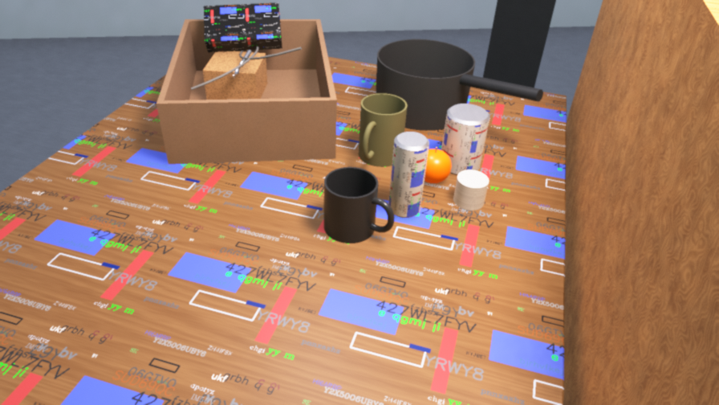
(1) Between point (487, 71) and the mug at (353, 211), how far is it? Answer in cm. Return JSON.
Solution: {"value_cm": 186.9}
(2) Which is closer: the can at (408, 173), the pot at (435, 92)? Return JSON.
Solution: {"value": "can"}
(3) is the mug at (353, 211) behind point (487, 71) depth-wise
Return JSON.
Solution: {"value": false}
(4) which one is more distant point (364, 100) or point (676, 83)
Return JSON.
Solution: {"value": "point (364, 100)"}
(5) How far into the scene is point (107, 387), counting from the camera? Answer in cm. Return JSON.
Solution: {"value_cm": 63.9}
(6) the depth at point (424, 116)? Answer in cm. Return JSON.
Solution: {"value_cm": 111.7}
